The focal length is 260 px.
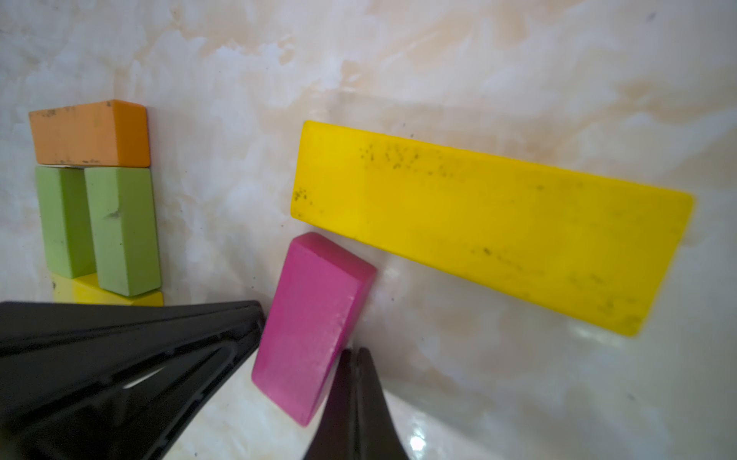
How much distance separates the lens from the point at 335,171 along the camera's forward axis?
78 mm

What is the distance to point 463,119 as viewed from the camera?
0.257 ft

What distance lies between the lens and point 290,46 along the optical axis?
0.320 feet

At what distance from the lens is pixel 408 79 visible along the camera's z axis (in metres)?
0.08

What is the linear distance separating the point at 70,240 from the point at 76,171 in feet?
0.12

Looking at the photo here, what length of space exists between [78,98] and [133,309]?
0.506 feet

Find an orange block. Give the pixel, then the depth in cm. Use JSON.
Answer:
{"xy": [90, 133], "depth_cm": 12.7}

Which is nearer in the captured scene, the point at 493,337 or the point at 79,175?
the point at 493,337

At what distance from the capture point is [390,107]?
8.6 cm

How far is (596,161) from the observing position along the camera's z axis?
6.7 centimetres

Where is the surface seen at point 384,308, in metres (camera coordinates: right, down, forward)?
(0.009, 0.029, 0.094)

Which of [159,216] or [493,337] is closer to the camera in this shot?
[493,337]

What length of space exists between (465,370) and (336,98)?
0.322 ft

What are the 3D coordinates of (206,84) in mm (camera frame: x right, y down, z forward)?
(-69, -58, 115)

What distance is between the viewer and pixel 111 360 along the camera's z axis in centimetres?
6.9

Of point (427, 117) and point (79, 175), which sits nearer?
point (427, 117)

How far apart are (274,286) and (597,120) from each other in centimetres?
12.1

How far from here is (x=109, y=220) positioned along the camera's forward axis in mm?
127
